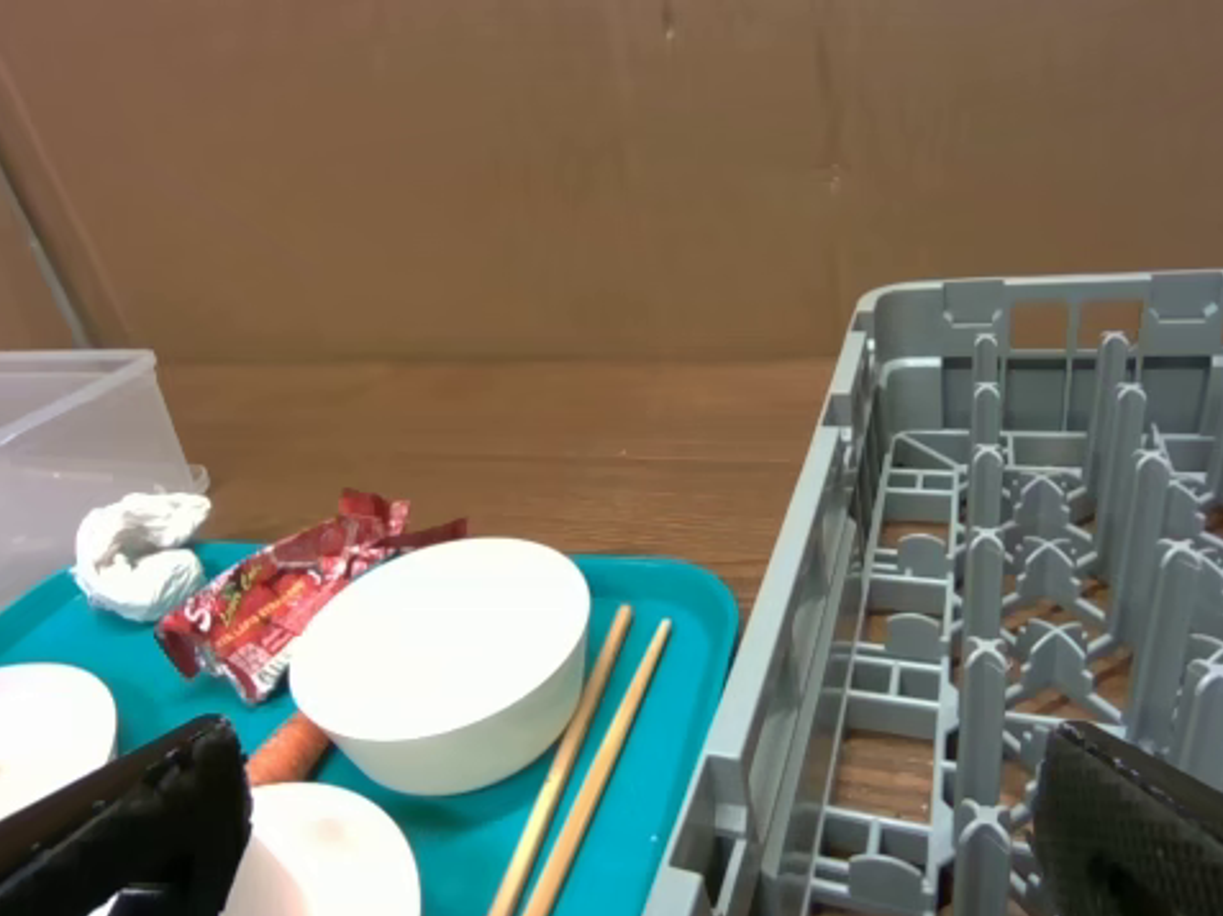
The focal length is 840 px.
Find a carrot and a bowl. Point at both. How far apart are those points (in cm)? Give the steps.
Carrot: at (283, 758), depth ≈ 32.0 cm
Bowl: at (437, 655), depth ≈ 33.1 cm
Gap across the image ≈ 6.8 cm
Depth gap = 33.1 - 32.0 = 1.1 cm
Straight-line distance = √(gap across the image² + depth gap²) = √(6.8² + 1.1²) = 6.9 cm
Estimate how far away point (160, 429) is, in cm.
55.5
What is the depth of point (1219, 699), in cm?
19.6
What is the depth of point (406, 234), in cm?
70.9
